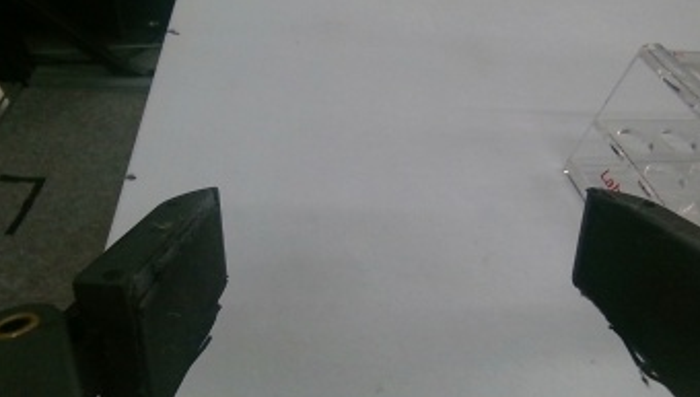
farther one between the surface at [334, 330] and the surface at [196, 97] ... the surface at [196, 97]
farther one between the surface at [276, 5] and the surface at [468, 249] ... the surface at [276, 5]
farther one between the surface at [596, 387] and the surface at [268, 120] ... the surface at [268, 120]
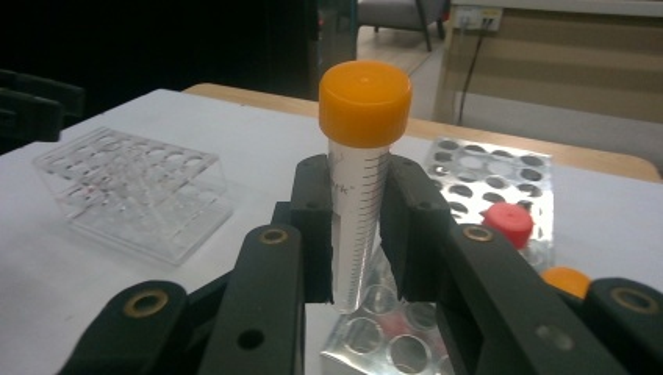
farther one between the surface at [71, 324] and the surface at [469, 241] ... the surface at [71, 324]
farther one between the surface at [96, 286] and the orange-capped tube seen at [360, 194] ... the surface at [96, 286]
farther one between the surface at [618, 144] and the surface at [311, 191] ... the surface at [618, 144]
